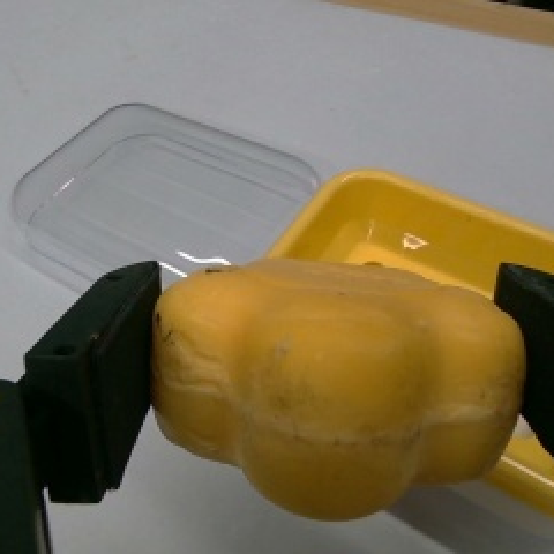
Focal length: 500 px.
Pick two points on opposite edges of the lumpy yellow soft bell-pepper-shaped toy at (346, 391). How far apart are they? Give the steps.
True size ≈ 5.9 cm
Edges: (153, 377), (518, 405)
Size in pixels = sqrt((518 - 153)^2 + (405 - 377)^2) = 366 px
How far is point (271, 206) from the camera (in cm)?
24.3
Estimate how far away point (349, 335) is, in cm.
6.9
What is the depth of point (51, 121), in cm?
29.6
